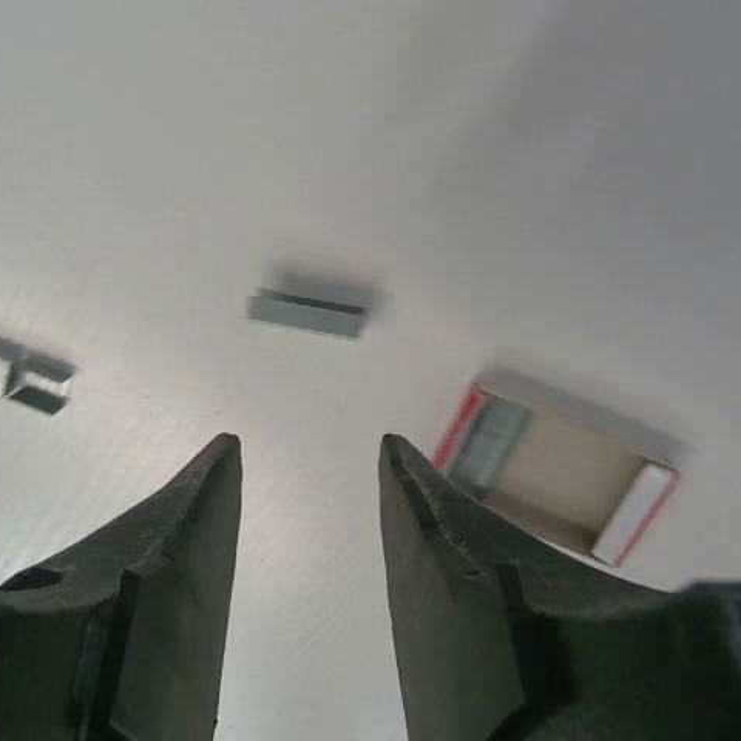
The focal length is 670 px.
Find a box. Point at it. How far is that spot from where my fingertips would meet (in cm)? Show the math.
Where the fingertips would meet: pixel (307, 447), depth ≈ 14.9 cm
Box: pixel (567, 466), depth ≈ 21.2 cm
Forward = object depth − fingertip depth = 21.2 − 14.9 = 6.3 cm
Right of the fingertips ≈ 8.2 cm
Down from the fingertips ≈ 1.4 cm
Straight-line distance = √(forward² + right² + down²) = √(6.3² + 8.2² + 1.4²) = 10.4 cm
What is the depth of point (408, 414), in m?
0.213
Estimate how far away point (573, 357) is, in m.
0.202
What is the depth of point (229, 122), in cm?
19.2
